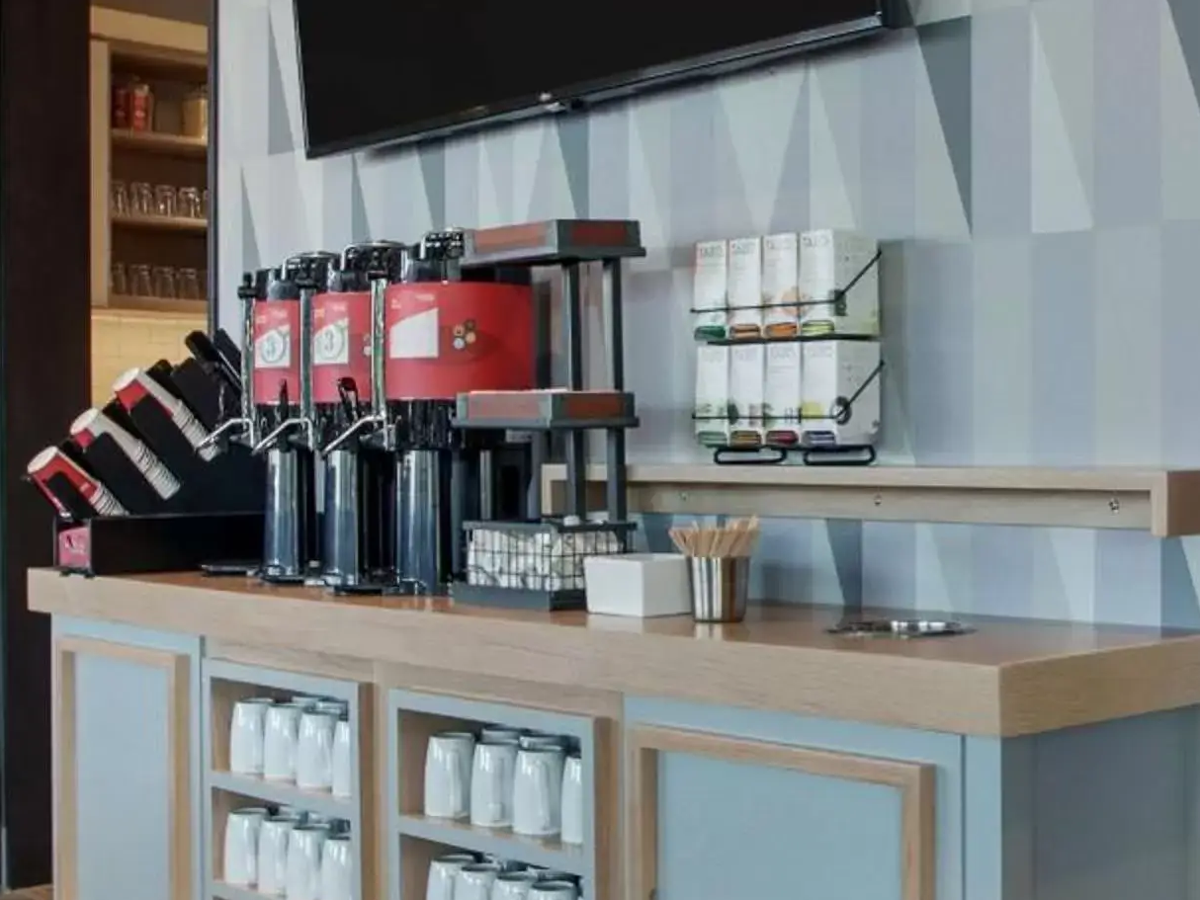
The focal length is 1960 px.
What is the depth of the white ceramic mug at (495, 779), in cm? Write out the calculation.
Edge pixels: (496, 729), (487, 827)
Real size ≈ 13.7 cm
Size in pixels = √((496 − 487)² + (827 − 729)²) = 98 px
Distance from the camera = focal length × real size ÷ size in pixels = 1960 × 13.7 ÷ 98 = 274.0 cm
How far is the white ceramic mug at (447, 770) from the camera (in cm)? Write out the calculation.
Edge pixels: (450, 730), (442, 819)
Real size ≈ 12.8 cm
Size in pixels = √((450 − 442)² + (819 − 730)²) = 89 px
Distance from the camera = focal length × real size ÷ size in pixels = 1960 × 12.8 ÷ 89 = 281.9 cm
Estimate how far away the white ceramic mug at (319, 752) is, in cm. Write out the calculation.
Edge pixels: (320, 704), (313, 791)
Real size ≈ 13.7 cm
Size in pixels = √((320 − 313)² + (791 − 704)²) = 87 px
Distance from the camera = focal length × real size ÷ size in pixels = 1960 × 13.7 ÷ 87 = 308.6 cm
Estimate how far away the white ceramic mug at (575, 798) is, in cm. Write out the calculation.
Edge pixels: (576, 750), (573, 846)
Real size ≈ 12.6 cm
Size in pixels = √((576 − 573)² + (846 − 750)²) = 96 px
Distance from the camera = focal length × real size ÷ size in pixels = 1960 × 12.6 ÷ 96 = 257.2 cm
